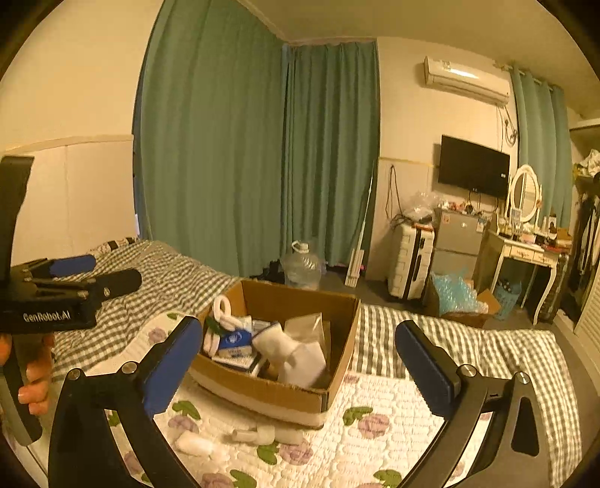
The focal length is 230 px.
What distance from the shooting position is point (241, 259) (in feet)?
5.988

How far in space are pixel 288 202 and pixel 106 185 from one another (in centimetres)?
177.3

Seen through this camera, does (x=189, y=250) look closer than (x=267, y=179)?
Yes

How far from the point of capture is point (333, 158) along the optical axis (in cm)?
206.9

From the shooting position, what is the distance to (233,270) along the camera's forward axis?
69.12 inches

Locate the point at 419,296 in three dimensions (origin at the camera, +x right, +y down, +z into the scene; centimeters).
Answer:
(96.1, 35.8, 166.7)

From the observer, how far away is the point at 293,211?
7.661 ft

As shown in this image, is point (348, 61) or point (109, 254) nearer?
point (109, 254)

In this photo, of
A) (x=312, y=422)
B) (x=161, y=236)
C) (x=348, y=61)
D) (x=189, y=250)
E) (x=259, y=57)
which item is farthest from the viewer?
(x=348, y=61)

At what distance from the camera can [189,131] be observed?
3.547 feet

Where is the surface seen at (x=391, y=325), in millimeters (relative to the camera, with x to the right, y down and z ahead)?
(194, 156, 447)

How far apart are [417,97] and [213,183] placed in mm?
1905

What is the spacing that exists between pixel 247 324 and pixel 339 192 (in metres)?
1.956

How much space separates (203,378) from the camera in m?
0.272

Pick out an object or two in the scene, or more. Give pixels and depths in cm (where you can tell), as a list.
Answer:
- open cardboard box (263, 394): 22.9 cm
- dressing table (525, 255)
- blue-and-white tissue pack (234, 340): 32.3 cm
- water jug (302, 265)
- suitcase (411, 259): 161.1 cm

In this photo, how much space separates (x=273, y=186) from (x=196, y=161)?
38.53 inches

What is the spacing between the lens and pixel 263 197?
197.1 centimetres

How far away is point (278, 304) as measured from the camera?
16.30 inches
